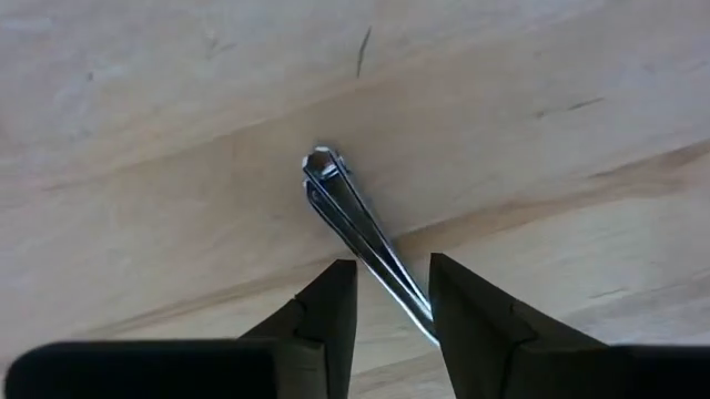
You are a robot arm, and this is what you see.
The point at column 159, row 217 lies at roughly 12.5 cm from the camera.
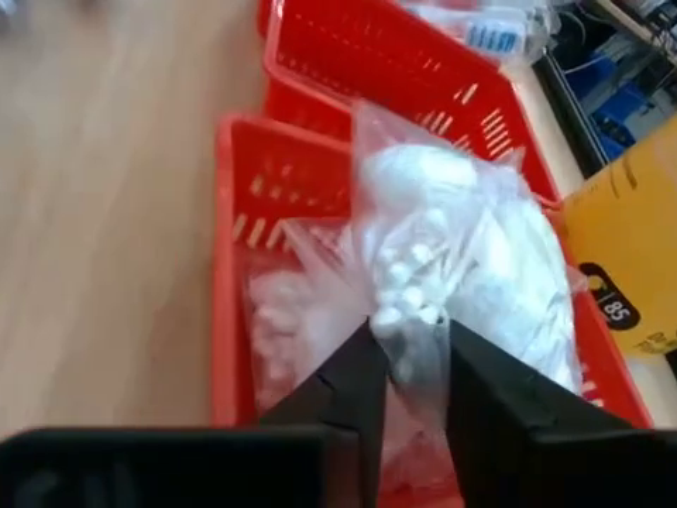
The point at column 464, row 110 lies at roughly 29.7 cm from the camera.
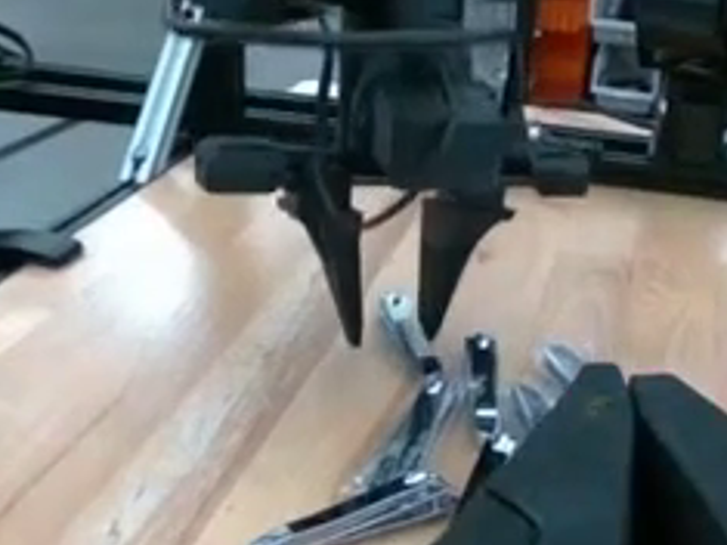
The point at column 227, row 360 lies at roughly 48.7 cm from the camera.
